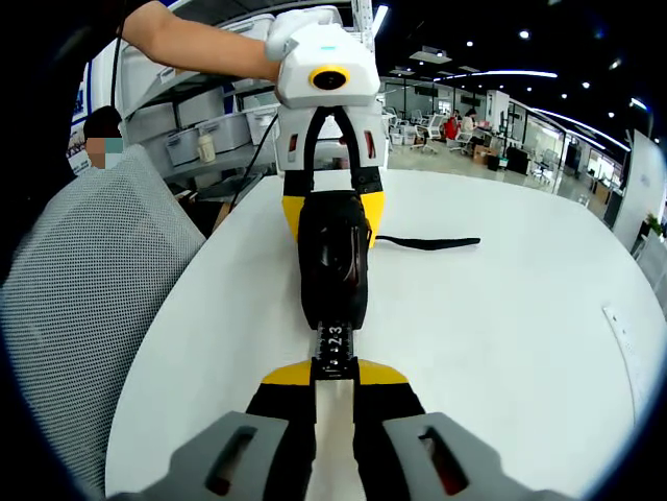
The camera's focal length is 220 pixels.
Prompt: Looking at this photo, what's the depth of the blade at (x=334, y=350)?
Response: 121 mm

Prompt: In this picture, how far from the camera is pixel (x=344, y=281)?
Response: 129 mm

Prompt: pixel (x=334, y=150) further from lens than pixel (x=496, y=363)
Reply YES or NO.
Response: YES

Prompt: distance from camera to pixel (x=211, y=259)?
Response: 245 mm

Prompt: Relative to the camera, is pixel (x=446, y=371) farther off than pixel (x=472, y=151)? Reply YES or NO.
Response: NO

